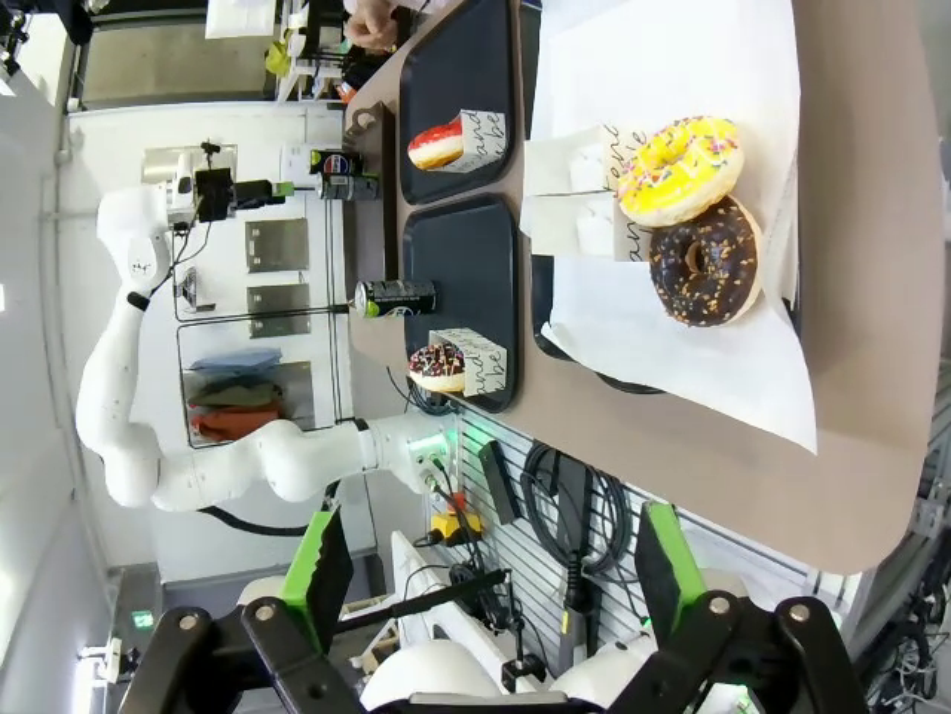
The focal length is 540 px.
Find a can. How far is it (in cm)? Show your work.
Position in the image: (378, 298)
Edges: (355, 300), (436, 296)
Apparent size = sqrt((436 - 355)^2 + (300 - 296)^2) = 81 px
Actual size ≈ 11.8 cm
Depth = focal length * actual size / apparent size = 540 * 11.8 / 81 = 78.7 cm
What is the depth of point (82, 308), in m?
3.627
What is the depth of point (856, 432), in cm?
27.2
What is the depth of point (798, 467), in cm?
31.3
